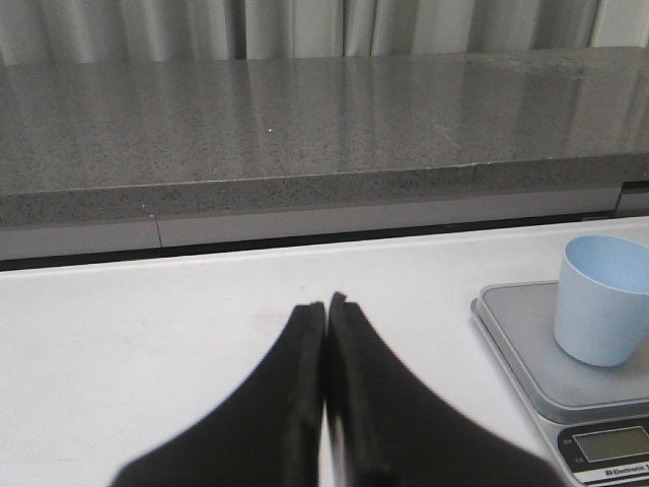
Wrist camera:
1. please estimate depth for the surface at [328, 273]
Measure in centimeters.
55.8 cm
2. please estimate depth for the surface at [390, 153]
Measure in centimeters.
61.3 cm
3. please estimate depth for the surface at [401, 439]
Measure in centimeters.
6.6 cm
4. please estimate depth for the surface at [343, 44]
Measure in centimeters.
111.9 cm
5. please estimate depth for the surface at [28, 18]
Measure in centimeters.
100.8 cm
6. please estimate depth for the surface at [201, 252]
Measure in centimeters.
59.9 cm
